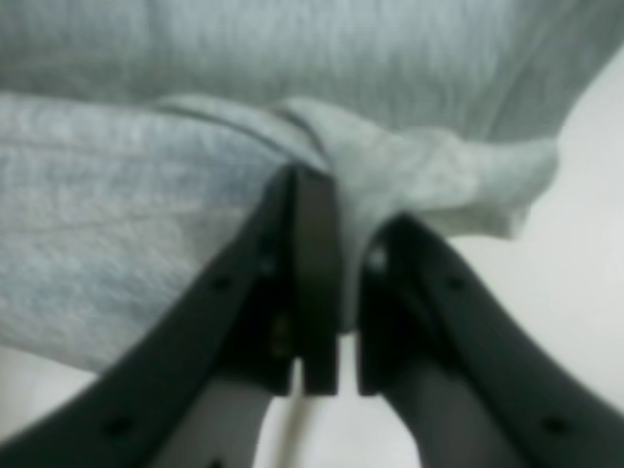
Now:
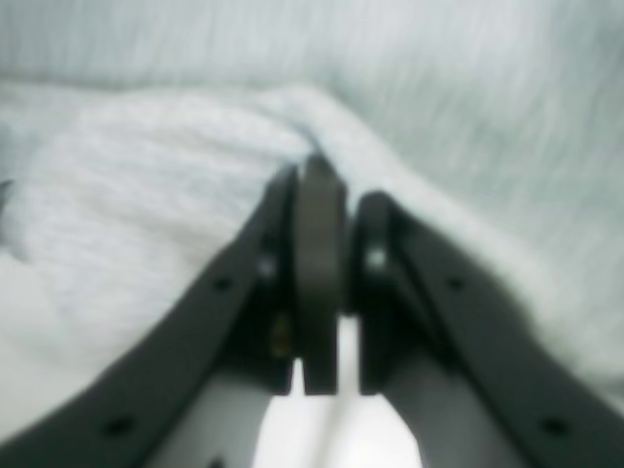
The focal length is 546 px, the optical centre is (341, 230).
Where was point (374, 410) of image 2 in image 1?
hidden
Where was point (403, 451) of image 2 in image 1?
hidden
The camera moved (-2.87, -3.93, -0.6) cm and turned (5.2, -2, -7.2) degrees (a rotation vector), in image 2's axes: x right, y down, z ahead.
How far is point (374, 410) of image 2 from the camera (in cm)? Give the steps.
Same point in image 1: hidden, so can't triangulate
Estimated depth ≈ 20.9 cm
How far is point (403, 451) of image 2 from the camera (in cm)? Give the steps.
Same point in image 1: hidden, so can't triangulate
Estimated depth ≈ 20.4 cm
